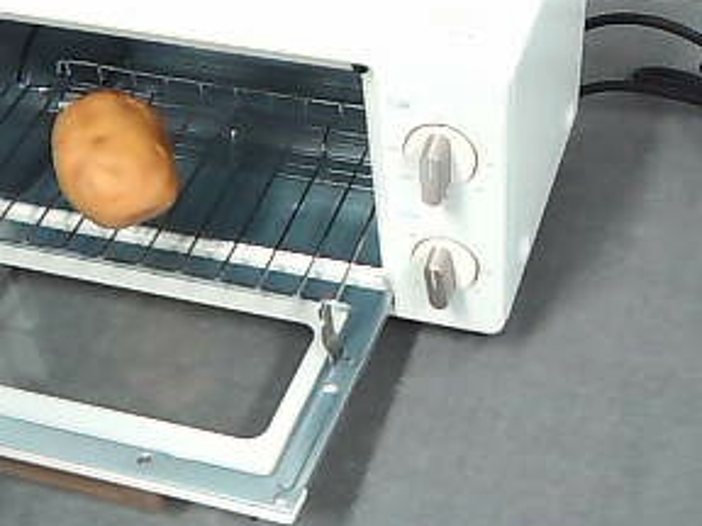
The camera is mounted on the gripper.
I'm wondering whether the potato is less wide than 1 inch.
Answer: No
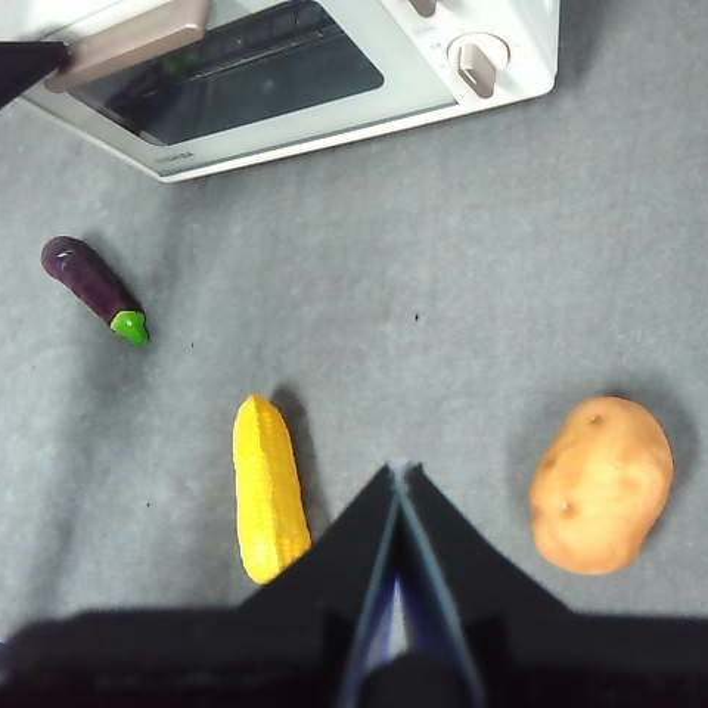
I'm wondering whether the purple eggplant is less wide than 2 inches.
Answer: Yes
